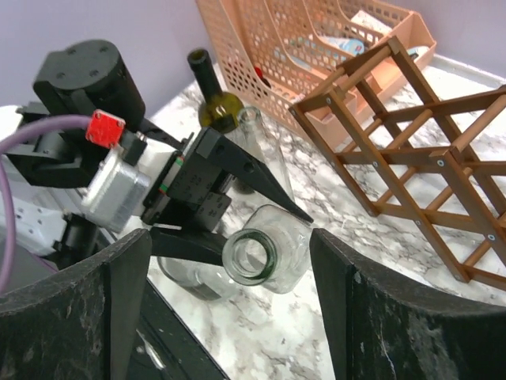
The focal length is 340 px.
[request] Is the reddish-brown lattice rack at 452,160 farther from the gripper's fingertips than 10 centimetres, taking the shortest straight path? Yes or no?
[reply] Yes.
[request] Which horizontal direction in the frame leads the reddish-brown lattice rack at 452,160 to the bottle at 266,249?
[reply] left
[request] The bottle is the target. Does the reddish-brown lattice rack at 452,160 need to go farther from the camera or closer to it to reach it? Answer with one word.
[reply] closer
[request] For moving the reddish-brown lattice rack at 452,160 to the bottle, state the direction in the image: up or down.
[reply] down
